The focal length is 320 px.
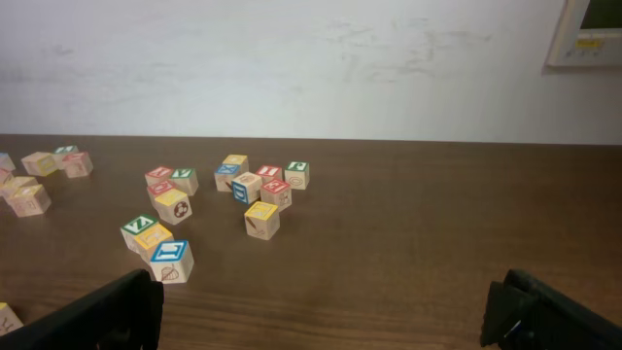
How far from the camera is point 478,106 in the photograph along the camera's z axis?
568 millimetres

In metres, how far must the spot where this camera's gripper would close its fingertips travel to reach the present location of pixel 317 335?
0.197

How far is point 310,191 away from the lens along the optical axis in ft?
1.520

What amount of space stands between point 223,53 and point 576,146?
2.189 feet

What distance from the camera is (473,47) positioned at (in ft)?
1.706

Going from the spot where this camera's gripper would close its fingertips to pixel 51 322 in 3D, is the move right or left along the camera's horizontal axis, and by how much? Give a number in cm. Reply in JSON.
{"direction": "left", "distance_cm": 4.8}

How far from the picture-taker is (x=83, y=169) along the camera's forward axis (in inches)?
20.37

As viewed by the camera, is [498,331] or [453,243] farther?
[453,243]

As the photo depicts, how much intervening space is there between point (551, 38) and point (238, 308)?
605 mm

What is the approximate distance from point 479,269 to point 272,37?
0.470 m

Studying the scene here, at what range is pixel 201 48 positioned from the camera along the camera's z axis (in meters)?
0.569

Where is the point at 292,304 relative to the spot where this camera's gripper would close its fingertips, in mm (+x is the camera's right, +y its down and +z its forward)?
(-15, 86, 196)

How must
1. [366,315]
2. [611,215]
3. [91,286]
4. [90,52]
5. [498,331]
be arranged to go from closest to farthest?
[498,331] < [366,315] < [91,286] < [611,215] < [90,52]

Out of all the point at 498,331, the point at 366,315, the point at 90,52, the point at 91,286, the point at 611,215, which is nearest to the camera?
the point at 498,331

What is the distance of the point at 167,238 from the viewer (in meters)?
0.334

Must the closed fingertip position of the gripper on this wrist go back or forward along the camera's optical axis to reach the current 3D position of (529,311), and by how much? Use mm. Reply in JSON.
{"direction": "back", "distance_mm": 20}

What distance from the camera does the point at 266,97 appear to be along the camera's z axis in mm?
603

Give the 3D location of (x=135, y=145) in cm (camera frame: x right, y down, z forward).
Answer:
(-34.5, -5.8, 62.6)

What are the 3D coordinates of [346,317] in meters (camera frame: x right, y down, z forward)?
(0.034, 0.126, 0.278)

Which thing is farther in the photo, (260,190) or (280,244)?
(260,190)

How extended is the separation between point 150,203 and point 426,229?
0.372 m

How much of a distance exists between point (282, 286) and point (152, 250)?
139 mm

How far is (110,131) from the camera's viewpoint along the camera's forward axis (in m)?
0.676

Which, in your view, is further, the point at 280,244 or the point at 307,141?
the point at 307,141

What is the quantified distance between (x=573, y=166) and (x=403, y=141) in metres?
0.272

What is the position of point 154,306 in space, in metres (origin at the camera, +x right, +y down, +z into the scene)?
(-0.044, 0.038, 0.089)

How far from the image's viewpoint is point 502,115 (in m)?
0.571
